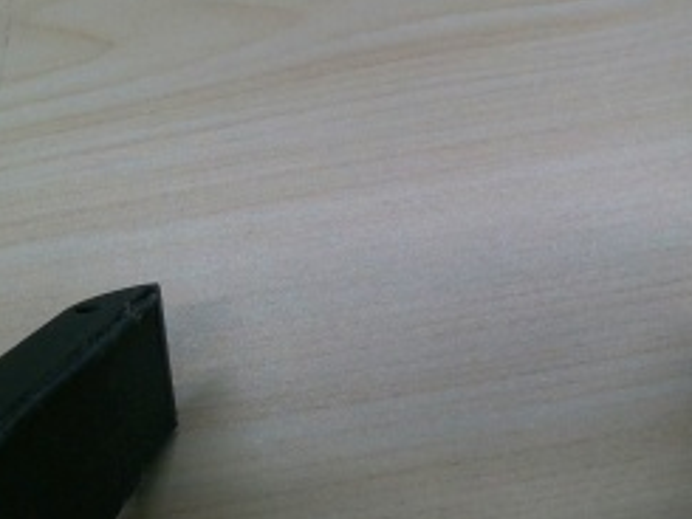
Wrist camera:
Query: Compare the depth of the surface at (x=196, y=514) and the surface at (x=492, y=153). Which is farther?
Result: Looks like the surface at (x=492, y=153).
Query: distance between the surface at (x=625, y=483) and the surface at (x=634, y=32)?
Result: Just about 0.098 m.
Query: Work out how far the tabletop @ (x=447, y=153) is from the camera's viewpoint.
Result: 0.123 m or so.
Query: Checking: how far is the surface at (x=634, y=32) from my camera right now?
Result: Close to 0.132 m.
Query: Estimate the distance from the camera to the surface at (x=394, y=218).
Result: 0.117 m, roughly.
